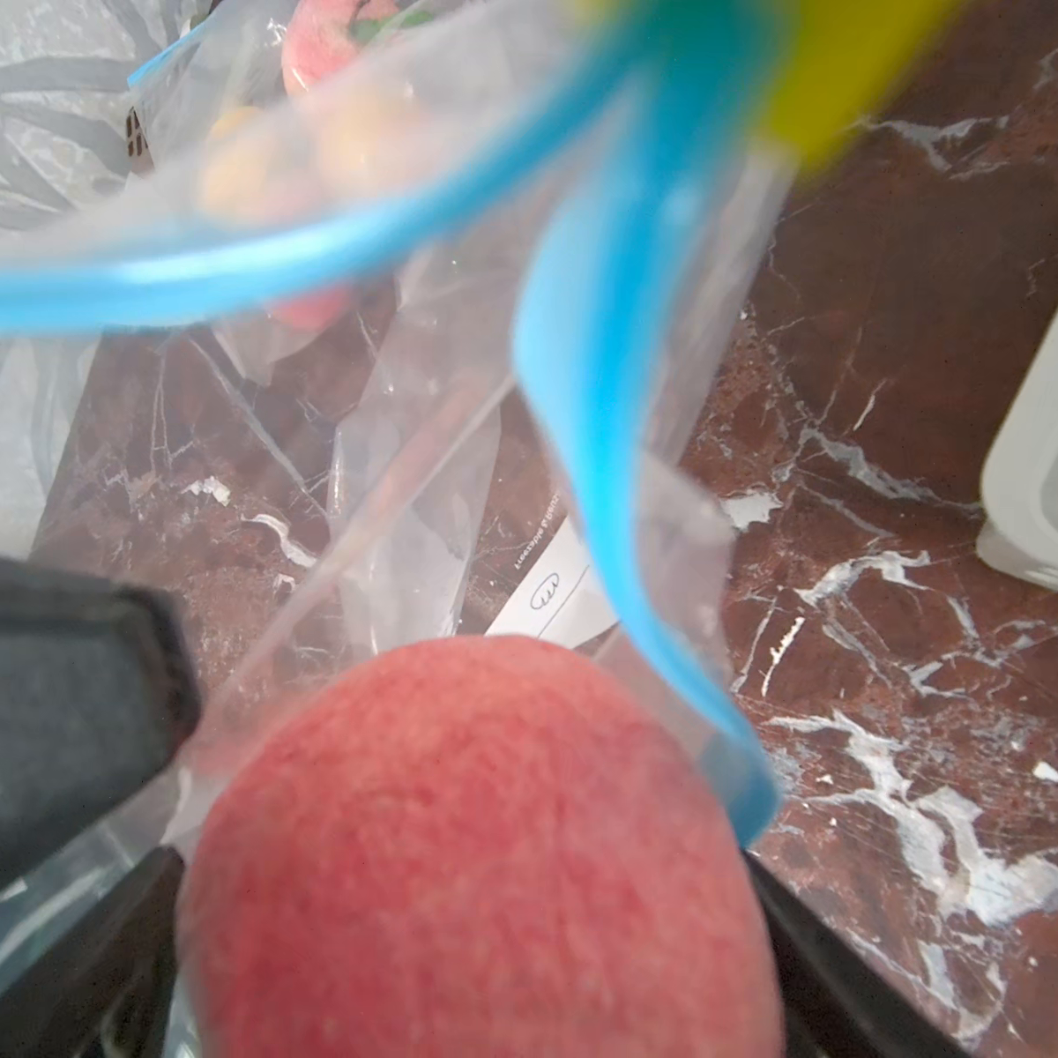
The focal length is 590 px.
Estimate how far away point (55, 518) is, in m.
0.53
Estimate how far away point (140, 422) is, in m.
0.48
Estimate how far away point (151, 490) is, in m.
0.46
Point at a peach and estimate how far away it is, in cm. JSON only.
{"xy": [477, 850], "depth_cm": 6.5}
